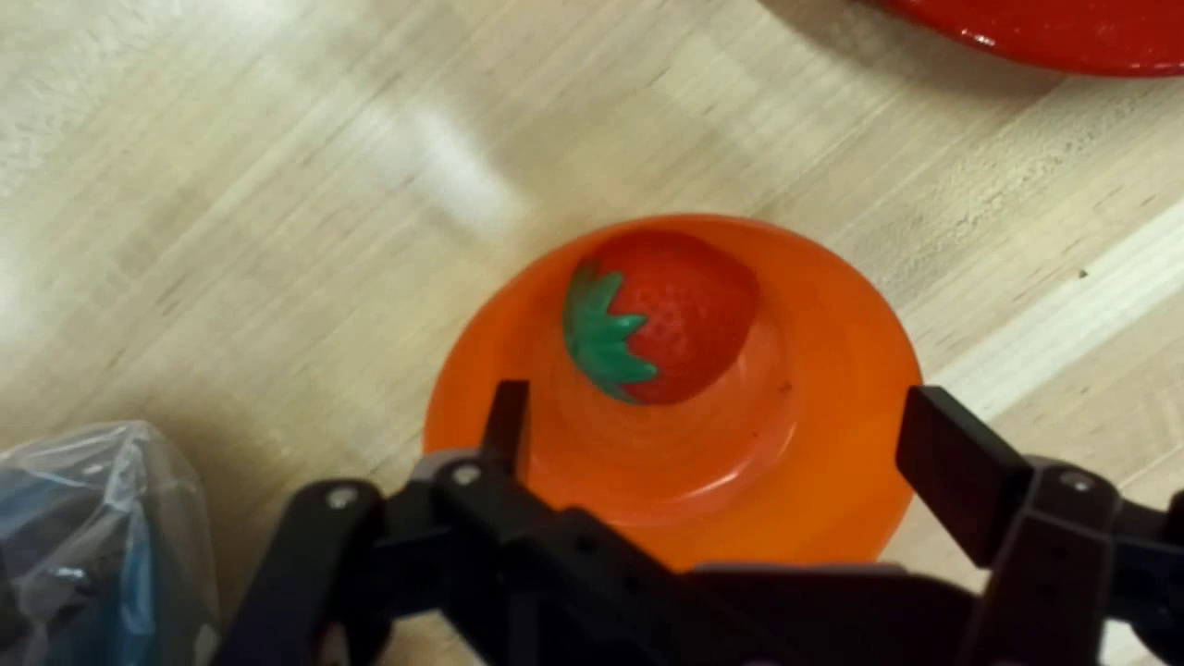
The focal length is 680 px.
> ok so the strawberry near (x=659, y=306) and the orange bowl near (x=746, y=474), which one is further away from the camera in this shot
orange bowl
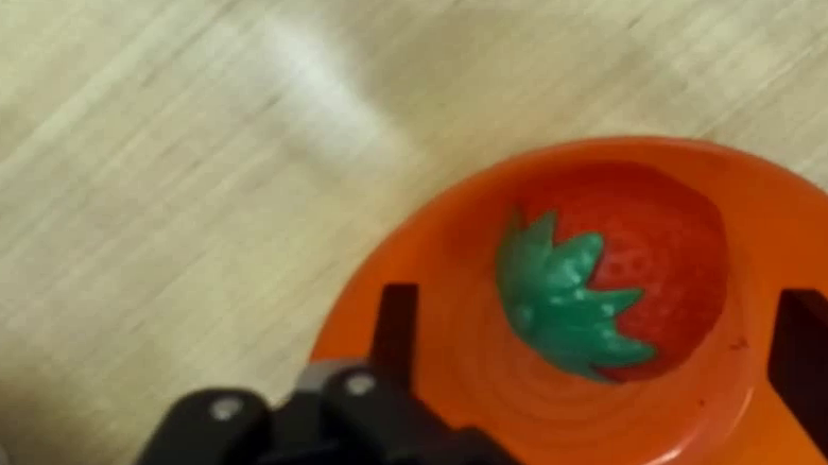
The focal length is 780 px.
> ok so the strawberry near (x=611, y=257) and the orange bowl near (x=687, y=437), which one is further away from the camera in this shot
orange bowl
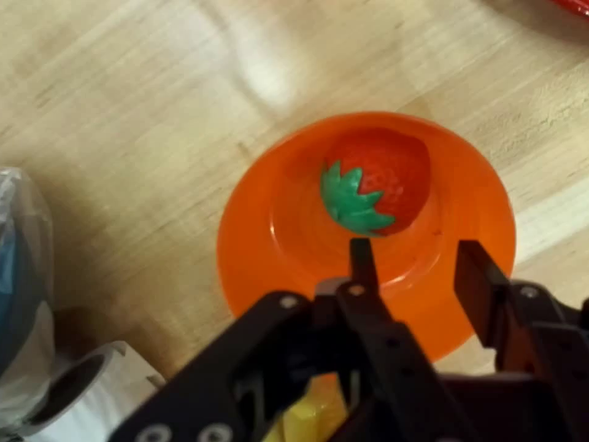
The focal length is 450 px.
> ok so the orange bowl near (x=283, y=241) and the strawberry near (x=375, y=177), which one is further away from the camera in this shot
orange bowl
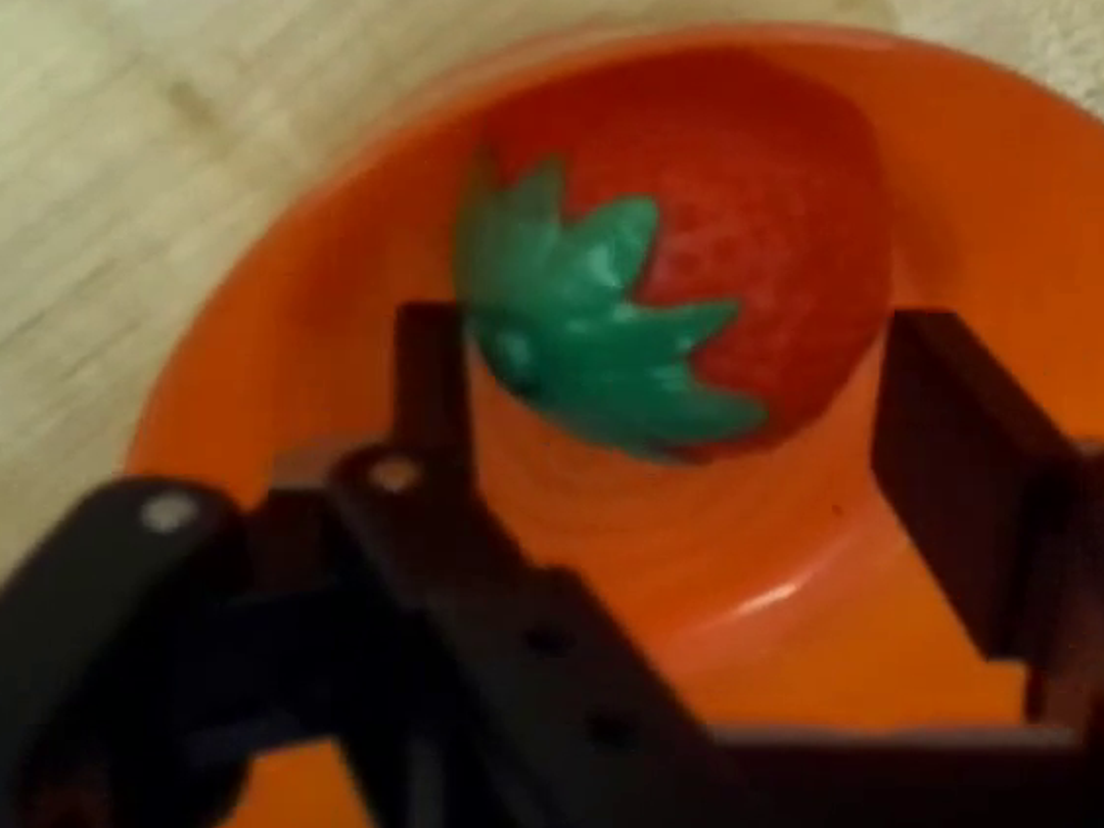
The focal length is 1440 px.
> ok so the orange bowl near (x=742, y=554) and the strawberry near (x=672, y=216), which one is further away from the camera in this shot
orange bowl
